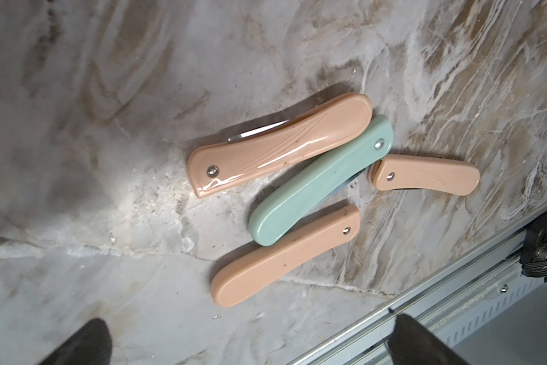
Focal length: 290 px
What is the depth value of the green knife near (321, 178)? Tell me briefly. From the viewpoint of this photo, the green knife near (321, 178) is 15.4 centimetres away.
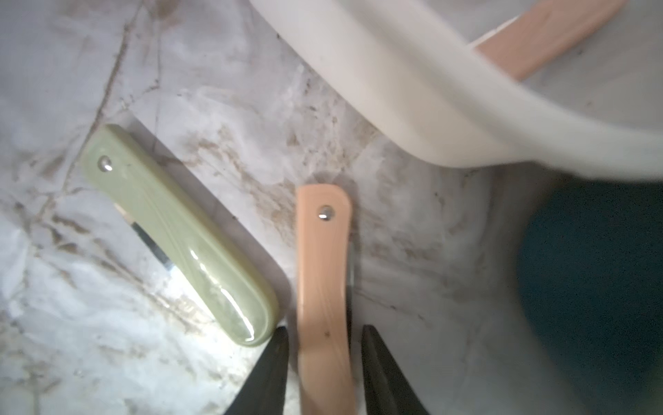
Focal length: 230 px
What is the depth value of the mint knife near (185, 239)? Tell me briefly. From the viewpoint of this photo, the mint knife near (185, 239) is 9.0 centimetres away.
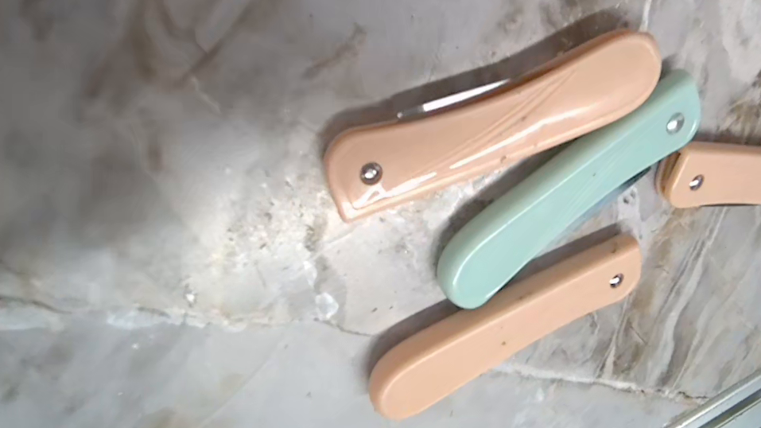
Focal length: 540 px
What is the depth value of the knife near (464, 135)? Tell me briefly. From the viewpoint of this photo, the knife near (464, 135) is 13.9 centimetres away.
